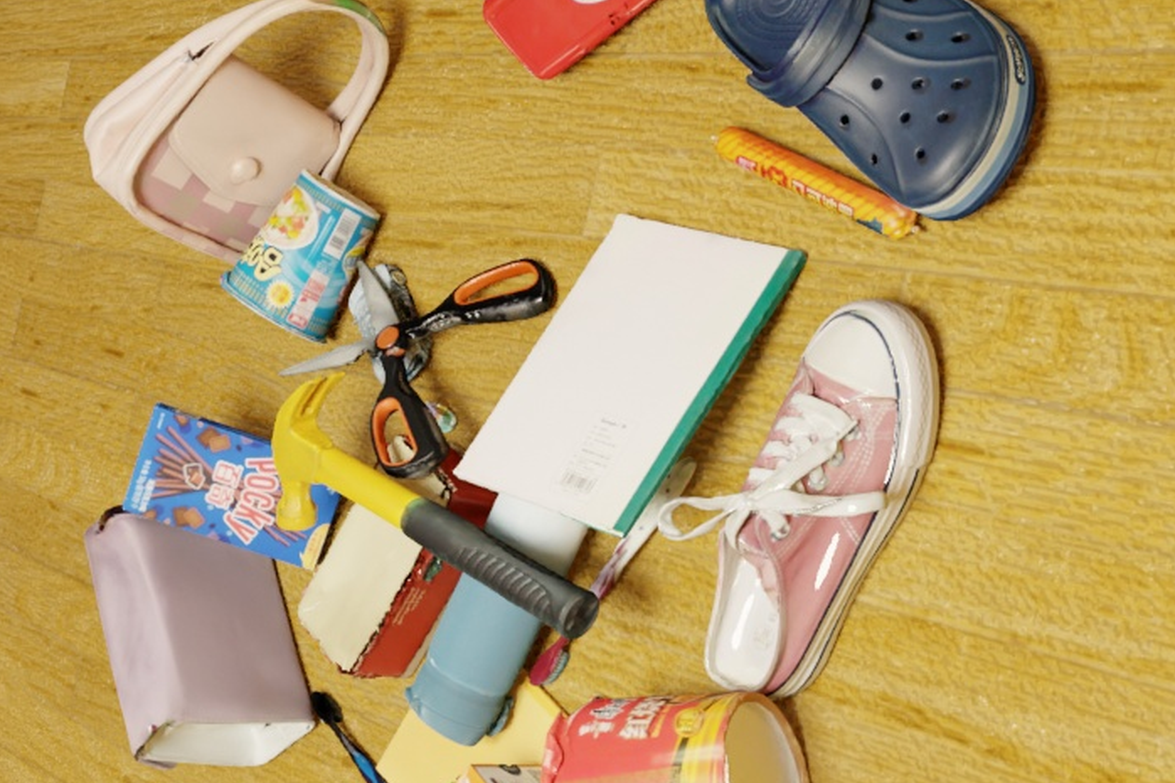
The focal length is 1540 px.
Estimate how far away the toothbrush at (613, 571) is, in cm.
99.8
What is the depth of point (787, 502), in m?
0.820
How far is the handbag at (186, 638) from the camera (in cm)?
121.0
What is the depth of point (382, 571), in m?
1.066
